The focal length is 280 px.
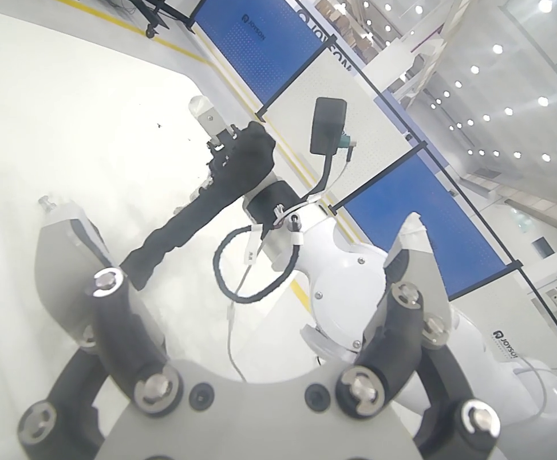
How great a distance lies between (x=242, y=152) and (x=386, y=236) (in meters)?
2.90

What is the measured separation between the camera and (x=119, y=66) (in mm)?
490

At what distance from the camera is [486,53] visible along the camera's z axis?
445.0cm

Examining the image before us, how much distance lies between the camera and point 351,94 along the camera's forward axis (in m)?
2.62

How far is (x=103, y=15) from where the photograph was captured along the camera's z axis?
71.08 inches

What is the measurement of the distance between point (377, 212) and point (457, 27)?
416.3 cm

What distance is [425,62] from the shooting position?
480.0cm

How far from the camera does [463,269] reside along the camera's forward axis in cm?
270.5

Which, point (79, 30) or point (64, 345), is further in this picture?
point (79, 30)

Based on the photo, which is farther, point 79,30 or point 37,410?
point 79,30

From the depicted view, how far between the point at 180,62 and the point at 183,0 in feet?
3.46

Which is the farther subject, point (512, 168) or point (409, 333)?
point (512, 168)

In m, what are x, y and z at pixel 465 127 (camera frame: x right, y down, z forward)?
(3.955, -2.150, 5.683)

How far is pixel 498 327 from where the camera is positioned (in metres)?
2.81

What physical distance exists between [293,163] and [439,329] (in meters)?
3.06

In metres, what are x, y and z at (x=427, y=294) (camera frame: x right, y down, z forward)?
(0.048, 0.021, 0.092)

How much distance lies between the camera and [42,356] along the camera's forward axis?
20.9 cm

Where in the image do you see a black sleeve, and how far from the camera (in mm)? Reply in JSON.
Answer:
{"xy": [182, 225], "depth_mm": 278}
